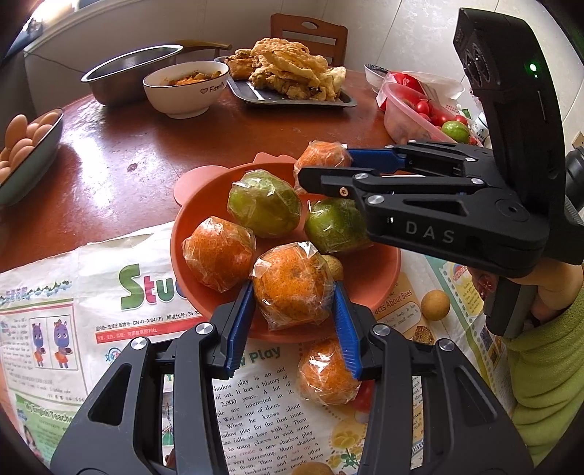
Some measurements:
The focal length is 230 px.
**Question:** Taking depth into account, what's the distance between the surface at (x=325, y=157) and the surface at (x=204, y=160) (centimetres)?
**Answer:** Looks like 12.7 cm.

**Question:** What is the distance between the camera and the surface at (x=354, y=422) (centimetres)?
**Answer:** Estimated at 10.4 cm.

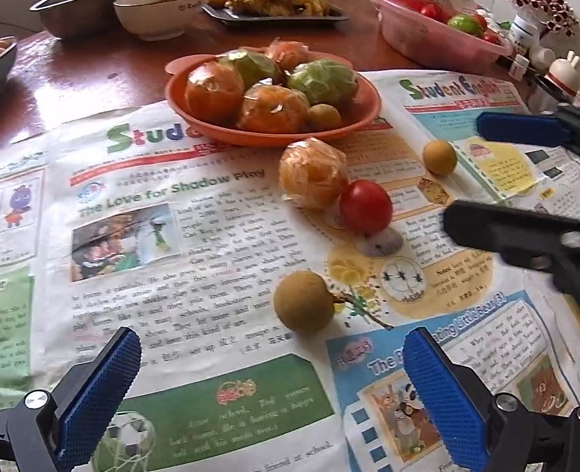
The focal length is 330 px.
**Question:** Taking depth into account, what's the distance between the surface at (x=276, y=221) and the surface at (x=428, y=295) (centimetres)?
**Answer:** Looks like 9.1 cm.

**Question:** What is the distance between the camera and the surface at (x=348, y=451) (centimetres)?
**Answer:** Estimated at 11.3 cm.

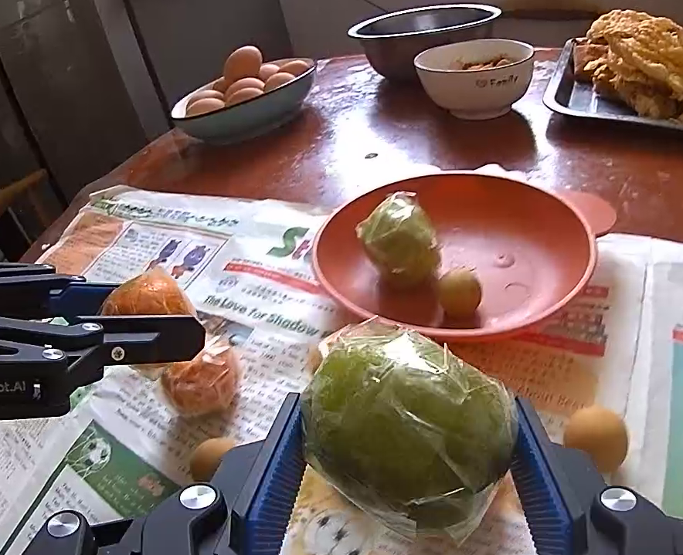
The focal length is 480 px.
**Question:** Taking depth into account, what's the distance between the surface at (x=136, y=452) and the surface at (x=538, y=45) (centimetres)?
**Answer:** Looks like 124.2 cm.

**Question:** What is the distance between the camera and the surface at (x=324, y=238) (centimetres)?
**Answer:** Estimated at 27.8 cm.

